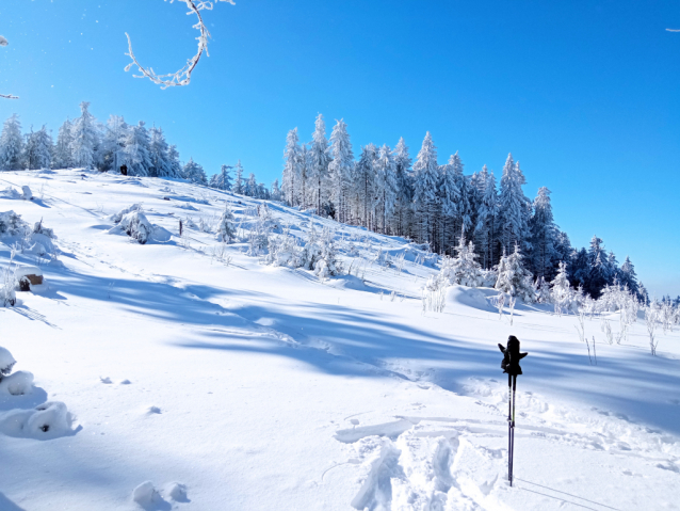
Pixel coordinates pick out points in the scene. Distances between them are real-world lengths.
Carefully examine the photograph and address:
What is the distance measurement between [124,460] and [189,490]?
1.32 ft

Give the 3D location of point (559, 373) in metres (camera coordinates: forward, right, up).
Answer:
(3.61, 2.22, -1.20)

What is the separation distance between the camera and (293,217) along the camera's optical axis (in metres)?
28.1

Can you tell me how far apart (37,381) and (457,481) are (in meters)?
2.70

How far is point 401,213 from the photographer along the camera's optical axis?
44.1 metres

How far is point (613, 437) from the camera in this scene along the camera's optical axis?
247 centimetres

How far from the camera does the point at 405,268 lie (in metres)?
18.4

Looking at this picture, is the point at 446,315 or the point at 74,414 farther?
the point at 446,315

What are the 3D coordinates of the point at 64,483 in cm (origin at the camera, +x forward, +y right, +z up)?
(149, -115, -95)

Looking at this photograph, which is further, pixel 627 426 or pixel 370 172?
pixel 370 172

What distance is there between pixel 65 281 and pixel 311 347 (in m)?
4.79

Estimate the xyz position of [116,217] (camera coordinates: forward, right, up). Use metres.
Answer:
(15.72, -9.84, 1.69)

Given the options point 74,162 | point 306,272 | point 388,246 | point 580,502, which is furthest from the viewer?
point 74,162

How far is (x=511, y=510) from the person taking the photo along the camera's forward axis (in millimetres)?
1614

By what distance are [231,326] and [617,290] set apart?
1823 cm

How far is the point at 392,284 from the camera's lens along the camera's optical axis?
504 inches

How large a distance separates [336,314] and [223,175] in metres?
56.4

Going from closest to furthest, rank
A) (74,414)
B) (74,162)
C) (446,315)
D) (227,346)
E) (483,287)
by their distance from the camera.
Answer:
1. (74,414)
2. (227,346)
3. (446,315)
4. (483,287)
5. (74,162)

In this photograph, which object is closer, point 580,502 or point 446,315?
point 580,502

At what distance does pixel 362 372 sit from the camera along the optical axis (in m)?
3.46

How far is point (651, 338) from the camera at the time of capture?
441 centimetres

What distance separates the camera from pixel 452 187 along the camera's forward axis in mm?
39906

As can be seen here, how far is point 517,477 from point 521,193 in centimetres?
4413
